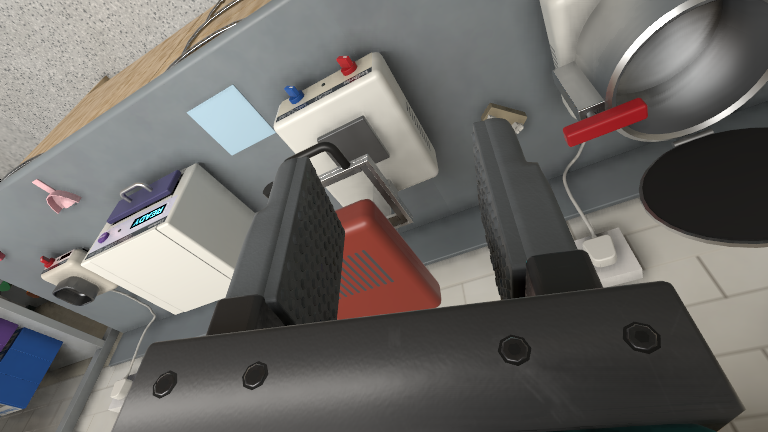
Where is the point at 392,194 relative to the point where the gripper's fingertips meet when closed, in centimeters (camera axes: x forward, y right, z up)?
(39.4, 0.6, 1.8)

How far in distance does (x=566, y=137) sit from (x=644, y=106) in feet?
0.282

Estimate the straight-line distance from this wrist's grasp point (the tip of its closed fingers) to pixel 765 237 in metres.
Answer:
0.439

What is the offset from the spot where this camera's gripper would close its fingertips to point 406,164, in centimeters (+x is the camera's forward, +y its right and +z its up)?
(54.7, 3.4, 7.9)

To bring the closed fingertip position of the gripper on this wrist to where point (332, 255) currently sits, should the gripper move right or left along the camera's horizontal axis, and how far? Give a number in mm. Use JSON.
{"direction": "left", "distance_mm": 22}

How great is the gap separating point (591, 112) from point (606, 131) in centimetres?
3.3

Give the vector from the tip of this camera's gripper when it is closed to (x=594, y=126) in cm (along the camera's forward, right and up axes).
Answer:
(33.5, 24.5, 9.6)

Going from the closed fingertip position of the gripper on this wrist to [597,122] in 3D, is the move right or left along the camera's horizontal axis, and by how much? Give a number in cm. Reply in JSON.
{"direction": "right", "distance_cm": 24.8}

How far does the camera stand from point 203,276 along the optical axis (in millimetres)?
767

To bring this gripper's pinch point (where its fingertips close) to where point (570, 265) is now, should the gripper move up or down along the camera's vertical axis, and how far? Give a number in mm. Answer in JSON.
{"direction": "down", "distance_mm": 20}

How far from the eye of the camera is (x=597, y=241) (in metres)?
0.647

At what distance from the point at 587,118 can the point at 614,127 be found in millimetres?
32

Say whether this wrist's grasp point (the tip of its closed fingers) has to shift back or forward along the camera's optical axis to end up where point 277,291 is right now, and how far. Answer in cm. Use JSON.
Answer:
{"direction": "back", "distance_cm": 4.3}

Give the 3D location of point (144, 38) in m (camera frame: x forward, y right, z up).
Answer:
(1.446, -0.886, 0.657)

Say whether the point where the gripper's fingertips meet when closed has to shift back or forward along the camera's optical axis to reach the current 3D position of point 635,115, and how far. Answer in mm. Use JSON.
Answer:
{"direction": "forward", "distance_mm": 324}

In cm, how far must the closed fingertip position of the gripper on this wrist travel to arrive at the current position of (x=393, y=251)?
31.3

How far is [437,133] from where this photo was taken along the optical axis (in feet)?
2.409

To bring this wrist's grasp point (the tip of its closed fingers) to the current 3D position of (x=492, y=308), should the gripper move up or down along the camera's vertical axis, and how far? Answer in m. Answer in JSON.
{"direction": "down", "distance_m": 0.026}

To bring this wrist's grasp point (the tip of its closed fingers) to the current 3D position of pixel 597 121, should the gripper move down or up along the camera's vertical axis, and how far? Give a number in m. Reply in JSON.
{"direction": "up", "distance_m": 0.102}

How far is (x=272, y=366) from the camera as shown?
0.067 m
